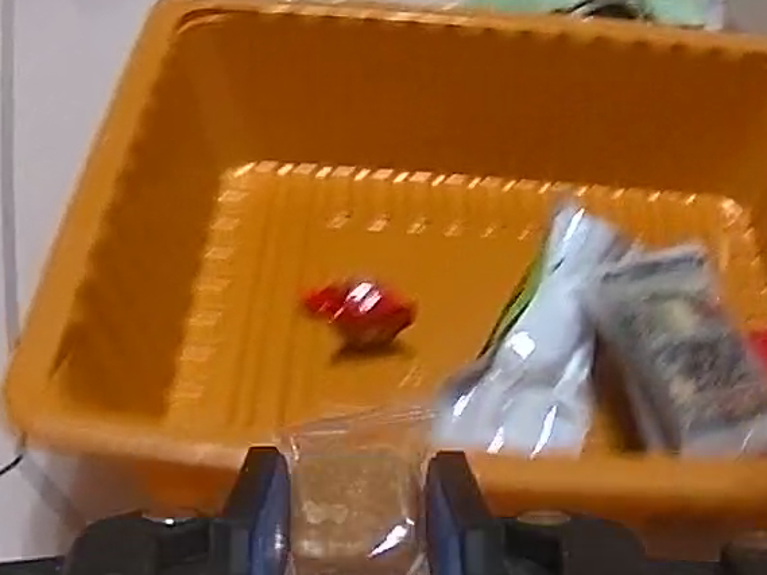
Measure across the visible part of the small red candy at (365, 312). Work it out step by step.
True size: about 2.7 cm
Opposite edges: (332, 283), (393, 337)
Size in the image = sqrt((393 - 332)^2 + (337 - 283)^2) = 81 px
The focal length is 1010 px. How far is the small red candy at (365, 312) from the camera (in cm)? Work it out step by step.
Distance from the camera = focal length * true size / size in the image = 1010 * 2.7 / 81 = 33.7 cm
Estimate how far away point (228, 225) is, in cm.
38.0
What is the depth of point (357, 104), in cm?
39.3
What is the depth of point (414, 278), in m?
0.365
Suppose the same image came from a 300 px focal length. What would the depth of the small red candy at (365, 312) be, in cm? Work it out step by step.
Distance from the camera = focal length * true size / size in the image = 300 * 2.7 / 81 = 10.0 cm
